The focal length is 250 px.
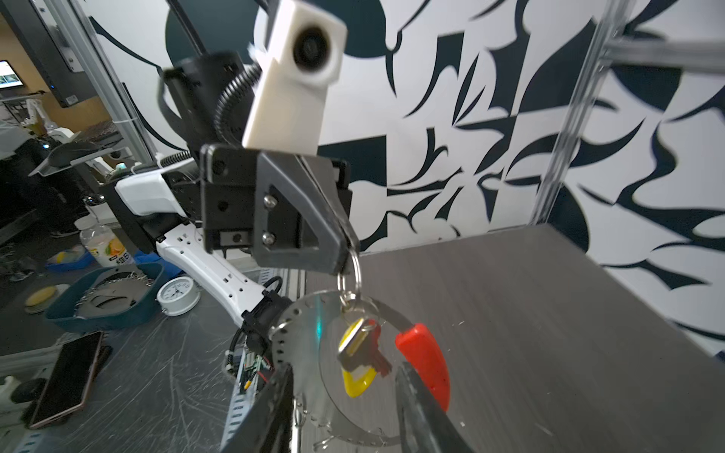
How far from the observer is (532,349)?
18.74 inches

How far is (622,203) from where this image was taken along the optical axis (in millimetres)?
571

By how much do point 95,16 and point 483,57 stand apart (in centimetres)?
75.5

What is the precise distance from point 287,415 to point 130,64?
683 millimetres

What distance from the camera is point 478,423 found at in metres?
0.399

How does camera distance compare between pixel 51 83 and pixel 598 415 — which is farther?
pixel 51 83

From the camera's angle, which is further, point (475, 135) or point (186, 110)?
point (475, 135)

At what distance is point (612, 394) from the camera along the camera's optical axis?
1.341ft

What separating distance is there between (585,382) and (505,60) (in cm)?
60.7

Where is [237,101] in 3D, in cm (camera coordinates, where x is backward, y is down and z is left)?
(-19.6, -9.2, 8.3)

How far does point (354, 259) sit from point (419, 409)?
0.055 metres

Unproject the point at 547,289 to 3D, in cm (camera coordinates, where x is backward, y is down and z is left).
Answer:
(-57.2, 12.8, -45.7)

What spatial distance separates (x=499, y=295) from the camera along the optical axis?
0.575 metres

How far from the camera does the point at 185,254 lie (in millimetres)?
435

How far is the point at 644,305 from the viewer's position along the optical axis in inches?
20.42

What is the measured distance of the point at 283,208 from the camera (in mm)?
149

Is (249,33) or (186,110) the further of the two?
(249,33)
